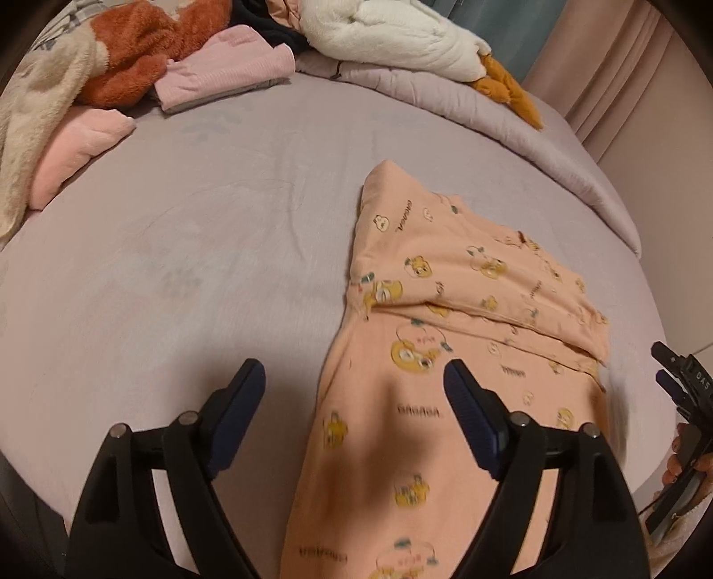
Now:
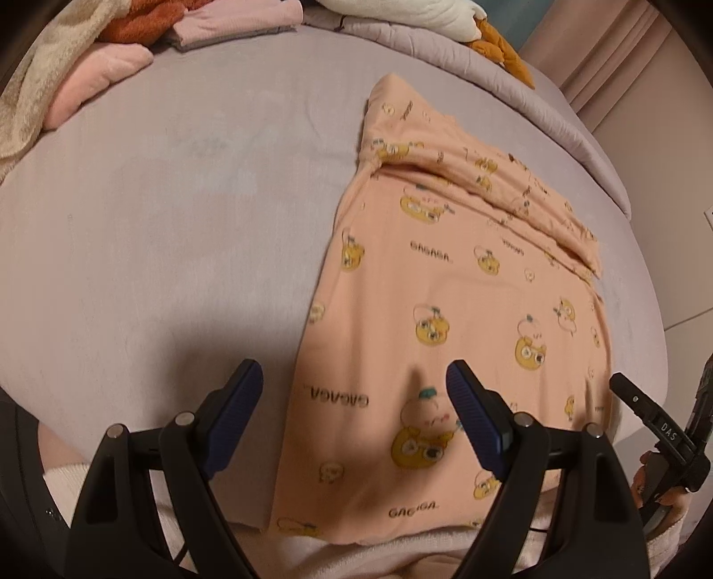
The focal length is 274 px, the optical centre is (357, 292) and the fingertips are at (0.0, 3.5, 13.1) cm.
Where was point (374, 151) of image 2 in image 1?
[363, 295]
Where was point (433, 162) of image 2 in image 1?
[431, 299]
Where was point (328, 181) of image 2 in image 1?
[311, 335]
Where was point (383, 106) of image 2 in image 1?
[376, 219]
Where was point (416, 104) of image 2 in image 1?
[415, 202]
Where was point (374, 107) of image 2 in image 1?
[366, 215]
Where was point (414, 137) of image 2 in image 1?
[412, 251]
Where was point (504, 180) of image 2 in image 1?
[512, 281]
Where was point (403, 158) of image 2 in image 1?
[396, 301]
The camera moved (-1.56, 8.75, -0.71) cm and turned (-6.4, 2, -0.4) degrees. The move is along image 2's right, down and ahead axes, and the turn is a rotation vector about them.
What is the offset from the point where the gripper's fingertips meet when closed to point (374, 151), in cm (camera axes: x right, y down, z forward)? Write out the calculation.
Same point in image 1: (363, 295)
Lens distortion: too large to triangulate
Estimated depth: about 18.7 cm
Right of the camera: about 1.3 cm
Down from the camera: about -10.7 cm
Offset = (right, down, depth) - fingertips = (1.3, -10.7, 18.7) - (0.0, 3.5, 13.1) = (1.3, -14.2, 5.6) cm
Between the fingers? no
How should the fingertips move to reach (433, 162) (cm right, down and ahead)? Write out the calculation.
Same point in image 1: (431, 299)
Lens distortion: too large to triangulate
Estimated depth: about 19.7 cm
Right of the camera: about 6.1 cm
Down from the camera: about -10.5 cm
Offset = (right, down, depth) - fingertips = (6.1, -10.5, 19.7) - (0.0, 3.5, 13.1) = (6.1, -14.0, 6.6) cm
Between the fingers? no
